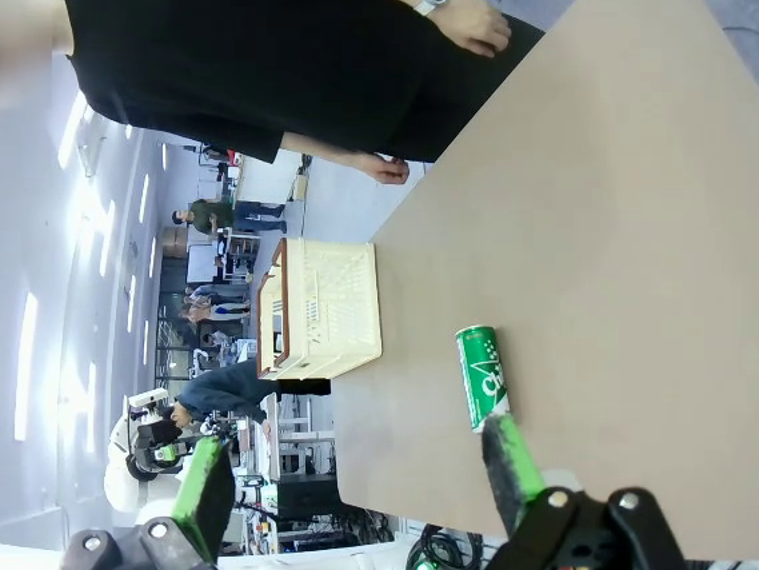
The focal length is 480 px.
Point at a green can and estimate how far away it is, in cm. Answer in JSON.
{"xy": [486, 389], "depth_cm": 57.7}
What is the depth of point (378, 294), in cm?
100.8
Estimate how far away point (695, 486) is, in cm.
32.0
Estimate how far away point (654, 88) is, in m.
0.367
